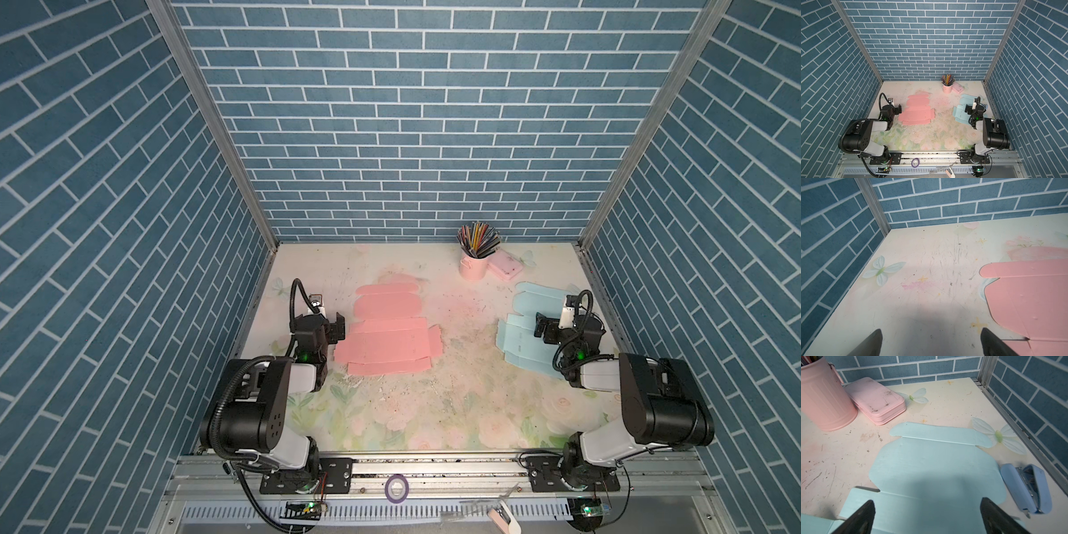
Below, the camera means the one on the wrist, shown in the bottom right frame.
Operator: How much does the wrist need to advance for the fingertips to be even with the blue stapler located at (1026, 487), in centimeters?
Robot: 3.6cm.
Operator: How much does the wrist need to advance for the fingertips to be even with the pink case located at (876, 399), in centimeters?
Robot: 21.6cm.
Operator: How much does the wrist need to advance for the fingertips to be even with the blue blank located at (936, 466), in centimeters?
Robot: 8.5cm.
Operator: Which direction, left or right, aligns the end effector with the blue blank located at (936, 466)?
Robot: Right.
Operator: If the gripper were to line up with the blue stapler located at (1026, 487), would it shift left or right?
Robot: Right.
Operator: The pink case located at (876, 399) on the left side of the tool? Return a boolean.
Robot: True
